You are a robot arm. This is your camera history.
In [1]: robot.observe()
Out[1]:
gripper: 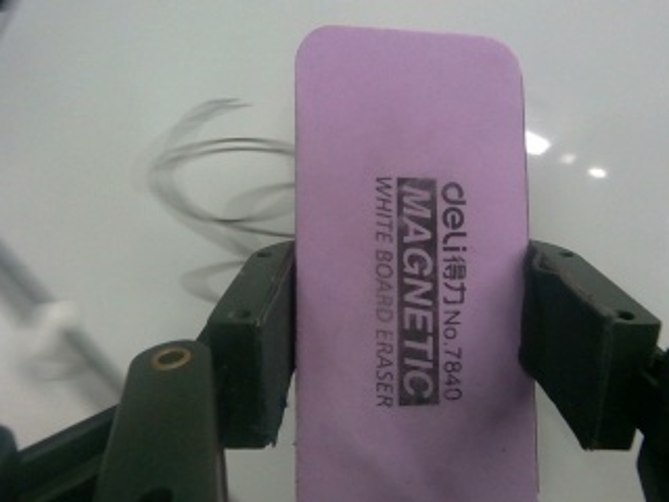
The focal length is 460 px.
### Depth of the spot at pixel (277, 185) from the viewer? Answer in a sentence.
The range from the camera to the spot at pixel (277, 185) is 14.5 cm.

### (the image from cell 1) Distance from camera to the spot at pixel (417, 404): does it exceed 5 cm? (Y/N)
Y

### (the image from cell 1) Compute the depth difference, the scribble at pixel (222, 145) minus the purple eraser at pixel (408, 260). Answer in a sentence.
Relative to the camera, the scribble at pixel (222, 145) is deeper than the purple eraser at pixel (408, 260) by 6.9 cm.

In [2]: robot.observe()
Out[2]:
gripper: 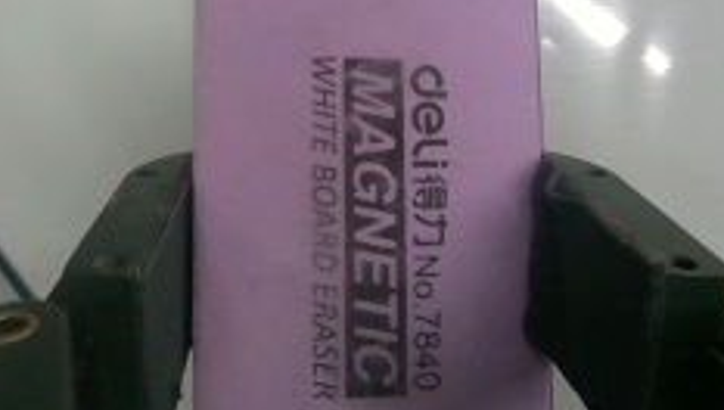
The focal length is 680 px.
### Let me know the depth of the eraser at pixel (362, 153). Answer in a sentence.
The distance from the camera to the eraser at pixel (362, 153) comes out to 8.7 cm.

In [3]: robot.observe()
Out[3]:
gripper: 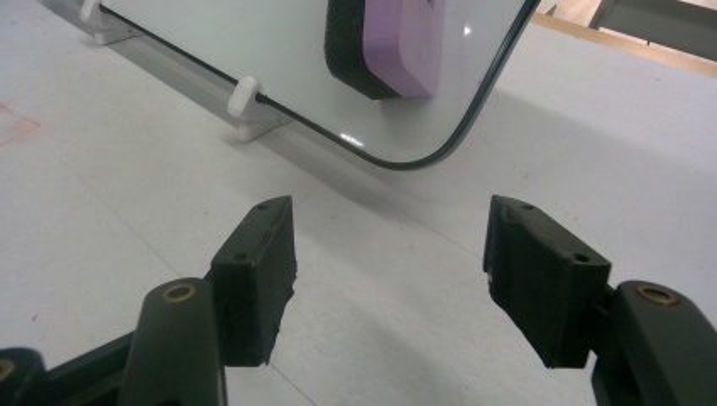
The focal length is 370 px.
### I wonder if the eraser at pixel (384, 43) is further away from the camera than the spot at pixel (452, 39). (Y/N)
N

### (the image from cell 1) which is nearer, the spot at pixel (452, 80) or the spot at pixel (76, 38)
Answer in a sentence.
Measured from the camera, the closer of the spot at pixel (452, 80) and the spot at pixel (76, 38) is the spot at pixel (452, 80).

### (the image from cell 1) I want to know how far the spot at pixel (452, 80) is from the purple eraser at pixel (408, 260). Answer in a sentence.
A string stretched from the spot at pixel (452, 80) to the purple eraser at pixel (408, 260) would measure 3.7 cm.

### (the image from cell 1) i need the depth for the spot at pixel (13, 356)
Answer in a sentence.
The spot at pixel (13, 356) is at a depth of 19.0 cm.

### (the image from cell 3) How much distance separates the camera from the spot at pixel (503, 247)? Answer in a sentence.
The spot at pixel (503, 247) appears at a camera distance of 9.1 cm.

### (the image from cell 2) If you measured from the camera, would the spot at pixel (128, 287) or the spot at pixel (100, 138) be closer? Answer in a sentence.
When the spot at pixel (128, 287) and the spot at pixel (100, 138) are compared by distance to the camera, the closer is the spot at pixel (128, 287).

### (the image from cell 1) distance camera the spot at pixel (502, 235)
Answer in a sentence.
Along the camera's viewing axis, the spot at pixel (502, 235) is 8.8 cm out.

